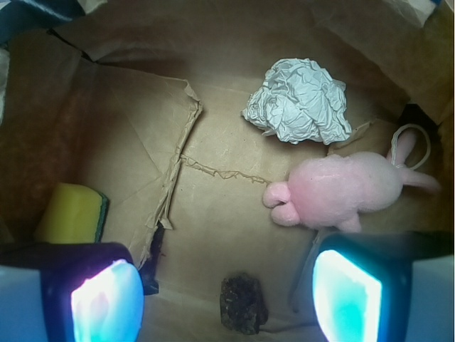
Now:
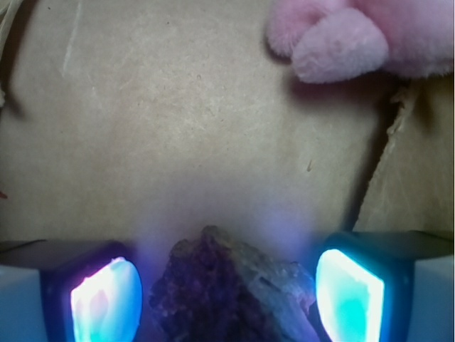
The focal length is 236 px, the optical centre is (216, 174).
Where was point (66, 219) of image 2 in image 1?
[186, 266]
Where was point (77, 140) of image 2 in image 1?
[192, 237]
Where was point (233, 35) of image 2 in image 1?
[250, 199]
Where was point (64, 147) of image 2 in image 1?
[187, 239]
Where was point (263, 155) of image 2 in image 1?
[261, 245]
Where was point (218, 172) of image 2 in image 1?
[243, 251]
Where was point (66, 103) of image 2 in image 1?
[188, 224]
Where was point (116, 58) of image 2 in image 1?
[206, 208]
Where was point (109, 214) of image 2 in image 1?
[203, 264]
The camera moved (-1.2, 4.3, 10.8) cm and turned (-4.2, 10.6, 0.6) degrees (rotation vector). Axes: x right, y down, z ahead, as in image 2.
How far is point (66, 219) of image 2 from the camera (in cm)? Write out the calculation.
Same point in image 1: (186, 266)
Lens distortion: too large to triangulate
Depth by eye ≈ 6.2 cm
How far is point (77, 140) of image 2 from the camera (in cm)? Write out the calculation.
Same point in image 1: (192, 237)
Lens distortion: small
Without the rotation = (192, 237) rotated by (4.2, -10.6, -0.6) degrees = (148, 221)
Parallax in y = 221 - 140 = 81 px
Pixels from centre = 221 - 174 = 47 px
Depth = (focal length · move down - pixels from centre · move ahead) / parallax = (236 · 4.3 - 47 · 10.8) / 81 = (1014.8 - 507.6) / 81 = 507.2 / 81 = 6.3 cm
